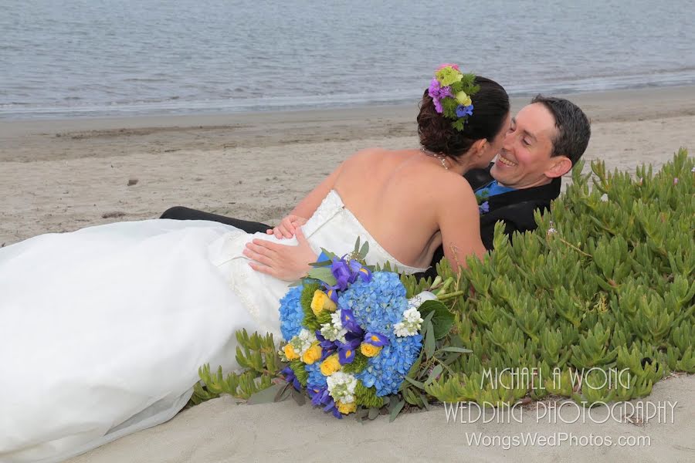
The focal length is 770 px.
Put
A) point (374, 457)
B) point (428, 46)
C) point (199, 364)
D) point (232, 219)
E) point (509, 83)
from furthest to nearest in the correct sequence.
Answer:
point (428, 46), point (509, 83), point (232, 219), point (199, 364), point (374, 457)

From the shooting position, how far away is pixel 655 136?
1277cm

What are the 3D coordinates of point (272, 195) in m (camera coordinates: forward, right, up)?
(9.34, -0.91, 0.44)

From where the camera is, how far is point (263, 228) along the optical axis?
5723 millimetres

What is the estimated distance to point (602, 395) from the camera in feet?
10.2

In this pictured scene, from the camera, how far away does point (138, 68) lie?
22188mm

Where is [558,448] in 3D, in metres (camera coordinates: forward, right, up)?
(2.92, 0.80, -0.83)

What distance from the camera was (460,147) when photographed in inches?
166

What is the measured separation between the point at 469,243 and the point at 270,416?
4.60 feet

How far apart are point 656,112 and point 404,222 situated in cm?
1386

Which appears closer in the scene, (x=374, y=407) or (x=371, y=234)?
(x=374, y=407)

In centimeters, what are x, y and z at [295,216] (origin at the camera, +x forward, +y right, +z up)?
(464, -32, 9)

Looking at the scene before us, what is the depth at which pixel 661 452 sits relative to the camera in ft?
9.25

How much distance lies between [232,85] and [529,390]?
18196mm

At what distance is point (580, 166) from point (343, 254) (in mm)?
1587

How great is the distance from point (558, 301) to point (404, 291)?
730 mm

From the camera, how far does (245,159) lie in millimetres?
11500

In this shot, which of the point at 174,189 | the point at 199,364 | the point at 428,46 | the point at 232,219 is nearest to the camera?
the point at 199,364

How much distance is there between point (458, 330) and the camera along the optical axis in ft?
11.8

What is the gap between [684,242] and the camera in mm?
3828

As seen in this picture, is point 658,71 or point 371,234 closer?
point 371,234

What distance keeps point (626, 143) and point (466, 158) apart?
8.69m

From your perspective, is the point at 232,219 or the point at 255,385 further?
the point at 232,219
